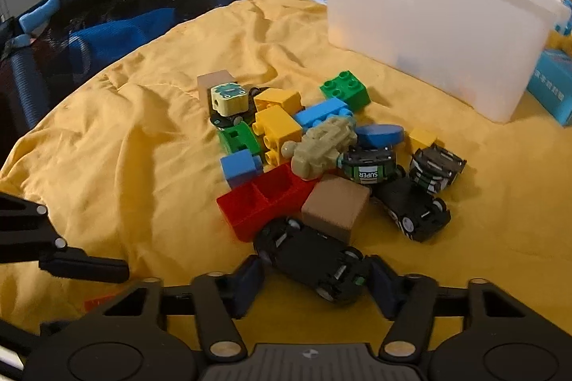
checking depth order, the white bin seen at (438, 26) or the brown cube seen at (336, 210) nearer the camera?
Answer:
The brown cube.
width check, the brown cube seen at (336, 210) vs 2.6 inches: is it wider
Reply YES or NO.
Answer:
NO.
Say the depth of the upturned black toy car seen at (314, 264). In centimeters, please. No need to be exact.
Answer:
15 centimeters.
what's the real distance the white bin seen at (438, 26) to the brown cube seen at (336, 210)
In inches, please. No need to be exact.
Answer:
8 inches.
